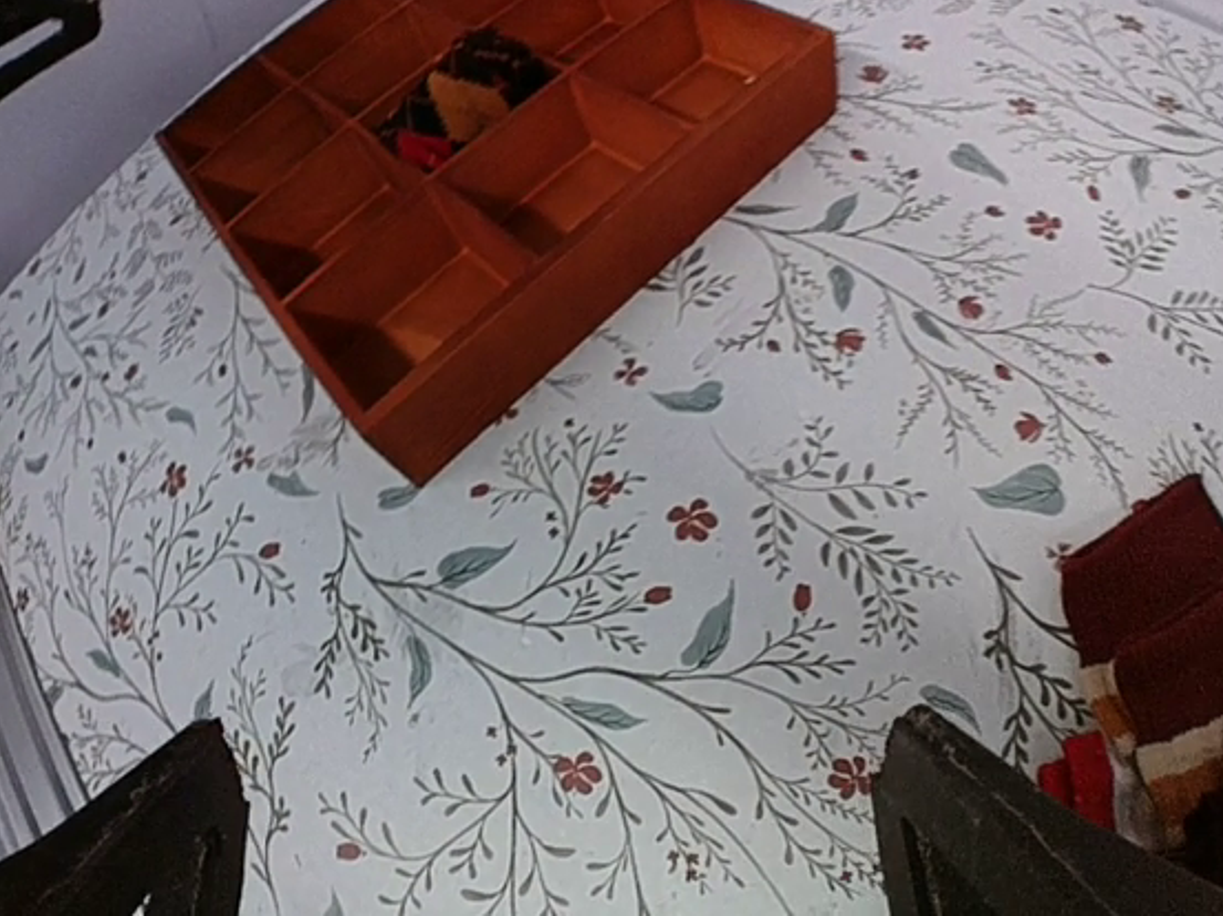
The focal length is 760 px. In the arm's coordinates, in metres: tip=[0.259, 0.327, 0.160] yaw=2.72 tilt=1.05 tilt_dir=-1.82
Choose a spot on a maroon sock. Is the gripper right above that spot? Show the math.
Maroon sock: at (1168, 629)
Going straight down, the gripper lands at: (702, 791)
Error right in the image ≈ 0.152 m
Error up in the image ≈ 0.018 m
Image right, in the arm's axes = (cos(yaw), sin(yaw)) = (cos(2.72), sin(2.72)) = (-0.912, 0.409)
Image up, in the arm's axes = (-sin(yaw), cos(yaw)) = (-0.409, -0.912)
Move = error right × image right + error up × image up = 0.152 × (-0.912, 0.409) + 0.018 × (-0.409, -0.912) = (-0.146, 0.046) m
New position = tip + move = (0.259, 0.327) + (-0.146, 0.046) = (0.113, 0.373) m
Distance to move = √((-0.146)² + 0.046²) = 0.153 m
Lined up (within 0.02 m)? 0.153 ≥ 0.02, so no
